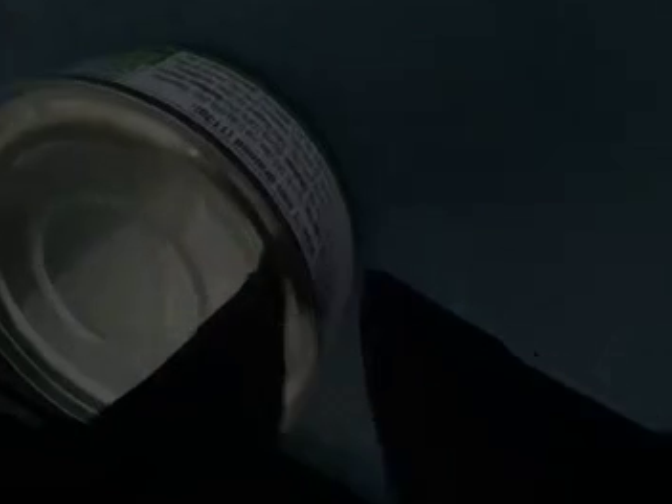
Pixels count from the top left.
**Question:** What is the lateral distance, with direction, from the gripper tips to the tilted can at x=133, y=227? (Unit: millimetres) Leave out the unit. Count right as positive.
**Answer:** -33

